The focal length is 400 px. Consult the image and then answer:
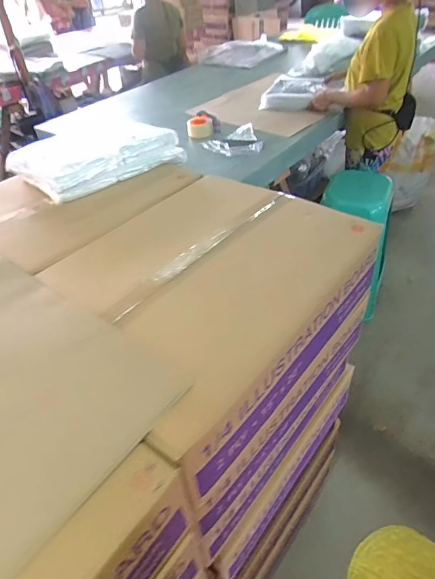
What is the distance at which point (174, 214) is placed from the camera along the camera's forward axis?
828 millimetres

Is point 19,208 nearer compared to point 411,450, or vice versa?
point 19,208

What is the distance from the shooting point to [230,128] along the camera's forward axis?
2.16 m

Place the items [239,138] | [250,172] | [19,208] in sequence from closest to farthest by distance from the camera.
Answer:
[19,208] < [250,172] < [239,138]

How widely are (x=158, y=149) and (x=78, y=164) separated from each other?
188 millimetres

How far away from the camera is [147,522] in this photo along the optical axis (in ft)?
1.27

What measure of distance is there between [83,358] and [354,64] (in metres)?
1.84

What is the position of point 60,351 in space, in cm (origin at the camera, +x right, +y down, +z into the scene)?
(-25.0, 9.8, 64.0)

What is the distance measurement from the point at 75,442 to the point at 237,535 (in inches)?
13.82

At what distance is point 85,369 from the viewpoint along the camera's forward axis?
25.37 inches

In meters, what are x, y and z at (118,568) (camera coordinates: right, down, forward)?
(-0.092, 0.259, 0.373)

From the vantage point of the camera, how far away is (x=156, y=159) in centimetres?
96.2

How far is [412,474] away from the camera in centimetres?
163.1

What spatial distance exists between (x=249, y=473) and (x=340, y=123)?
6.404 ft

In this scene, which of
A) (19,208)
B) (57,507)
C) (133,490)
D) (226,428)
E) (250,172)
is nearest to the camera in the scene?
(133,490)

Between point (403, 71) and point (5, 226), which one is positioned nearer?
point (5, 226)

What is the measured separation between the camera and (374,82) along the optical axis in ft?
5.57

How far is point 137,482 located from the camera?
389 mm

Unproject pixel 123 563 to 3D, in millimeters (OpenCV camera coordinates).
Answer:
(-88, 256, 377)

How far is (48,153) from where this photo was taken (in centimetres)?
93.2

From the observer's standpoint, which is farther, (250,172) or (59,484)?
(250,172)

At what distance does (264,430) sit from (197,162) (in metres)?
1.48

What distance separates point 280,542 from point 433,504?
0.85 meters
